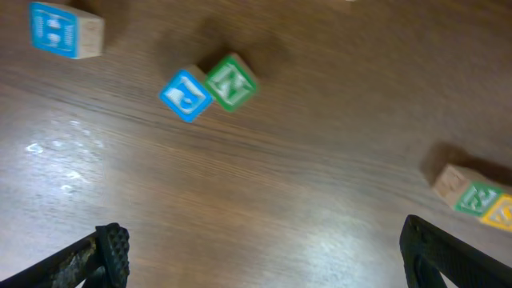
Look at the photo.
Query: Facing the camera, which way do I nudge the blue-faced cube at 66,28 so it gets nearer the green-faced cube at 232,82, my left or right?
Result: left
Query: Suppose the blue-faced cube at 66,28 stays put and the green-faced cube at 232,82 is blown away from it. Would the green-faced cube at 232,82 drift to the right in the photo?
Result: yes
